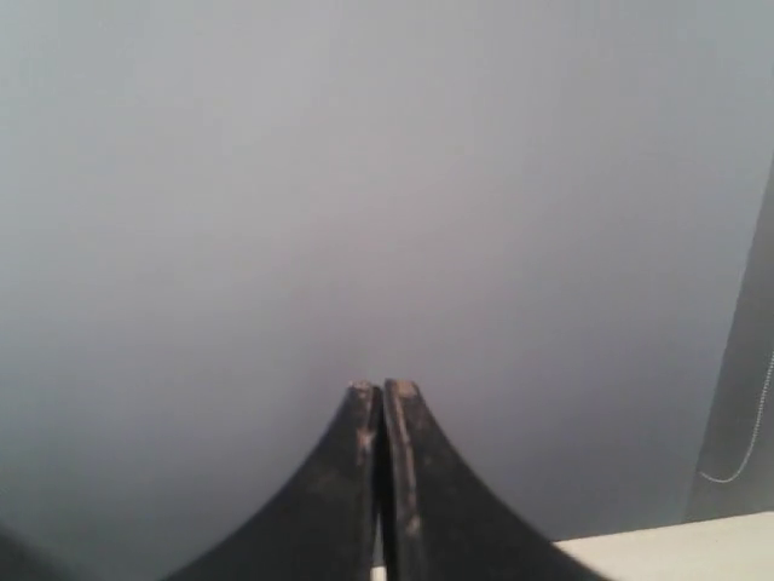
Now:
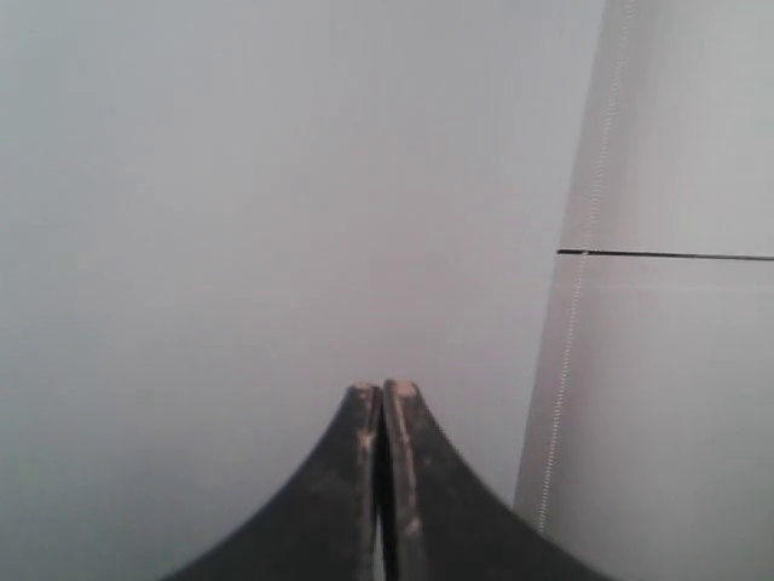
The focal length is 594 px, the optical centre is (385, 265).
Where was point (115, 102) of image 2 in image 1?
out of view
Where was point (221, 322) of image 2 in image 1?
[348, 95]
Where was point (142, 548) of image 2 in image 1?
[317, 355]
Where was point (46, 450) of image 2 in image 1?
[198, 267]
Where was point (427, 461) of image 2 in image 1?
on the gripper
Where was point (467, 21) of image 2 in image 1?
out of view
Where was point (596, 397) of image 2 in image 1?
out of view
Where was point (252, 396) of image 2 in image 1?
[401, 184]
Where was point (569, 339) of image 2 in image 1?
out of view
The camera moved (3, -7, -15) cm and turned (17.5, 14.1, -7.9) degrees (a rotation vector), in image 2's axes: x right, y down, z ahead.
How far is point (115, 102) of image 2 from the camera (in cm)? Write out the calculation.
Same point in image 1: out of view, so can't triangulate
Depth by eye ≈ 63.4 cm
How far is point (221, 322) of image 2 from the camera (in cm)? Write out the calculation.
Same point in image 1: (348, 95)
Lens distortion: small
With the camera's turn undone = (348, 95) rotated by (-17.5, -14.1, 7.9) degrees = (212, 264)
Disparity in y = 264 - 322 = -58 px
Pixels from centre = 264 - 265 = -1 px
Depth = (focal length × move down - pixels from centre × move ahead) / disparity = (594 × (-7) - (-1) × (-15)) / (-58) = (-4158 - 15) / (-58) = -4173 / (-58) = 71.9 cm
